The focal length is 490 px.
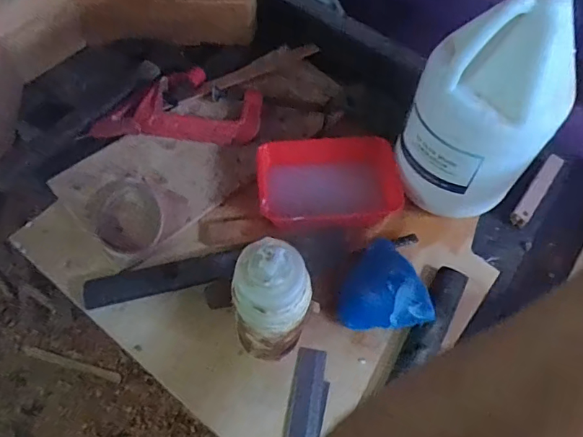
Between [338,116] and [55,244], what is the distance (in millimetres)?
409

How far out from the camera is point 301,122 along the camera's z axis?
26.96 inches

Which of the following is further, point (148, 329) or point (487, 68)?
point (148, 329)

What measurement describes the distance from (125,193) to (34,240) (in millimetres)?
117

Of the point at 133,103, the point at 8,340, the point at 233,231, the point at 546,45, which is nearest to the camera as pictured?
the point at 546,45

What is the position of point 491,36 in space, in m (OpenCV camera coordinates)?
(0.185, -0.169, 0.449)

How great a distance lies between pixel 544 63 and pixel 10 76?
69.1 centimetres

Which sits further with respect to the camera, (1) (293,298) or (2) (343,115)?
(2) (343,115)

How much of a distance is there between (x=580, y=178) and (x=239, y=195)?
0.500 metres

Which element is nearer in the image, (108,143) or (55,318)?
(108,143)

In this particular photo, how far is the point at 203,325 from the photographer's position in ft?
1.732

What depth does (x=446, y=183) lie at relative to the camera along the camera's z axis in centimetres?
55.5

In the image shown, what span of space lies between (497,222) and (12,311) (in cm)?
129.6

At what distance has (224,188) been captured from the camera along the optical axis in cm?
63.3

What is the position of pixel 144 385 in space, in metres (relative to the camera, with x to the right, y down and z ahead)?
(-0.383, 0.436, 1.267)

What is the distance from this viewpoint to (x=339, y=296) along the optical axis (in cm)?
55.5

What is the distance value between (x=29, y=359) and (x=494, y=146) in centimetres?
124.1

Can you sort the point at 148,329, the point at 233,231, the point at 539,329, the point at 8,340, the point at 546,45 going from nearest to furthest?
the point at 539,329
the point at 546,45
the point at 148,329
the point at 233,231
the point at 8,340

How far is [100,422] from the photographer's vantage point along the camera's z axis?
49.36 inches

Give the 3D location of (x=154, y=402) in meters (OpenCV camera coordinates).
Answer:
(-0.352, 0.474, 1.248)

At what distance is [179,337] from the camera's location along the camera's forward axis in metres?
0.523

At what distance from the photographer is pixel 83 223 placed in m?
0.588

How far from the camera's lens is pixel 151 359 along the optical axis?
514mm
